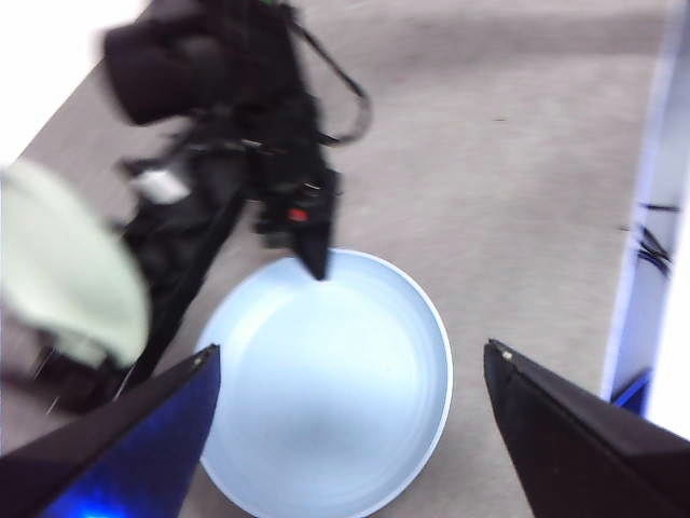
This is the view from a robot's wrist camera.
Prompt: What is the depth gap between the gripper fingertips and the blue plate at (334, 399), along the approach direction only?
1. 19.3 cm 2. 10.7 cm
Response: 1.

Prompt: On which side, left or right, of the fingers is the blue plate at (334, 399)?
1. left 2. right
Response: 1.

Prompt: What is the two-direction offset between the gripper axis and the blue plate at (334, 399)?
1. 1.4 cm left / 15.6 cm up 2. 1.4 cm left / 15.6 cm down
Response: 2.

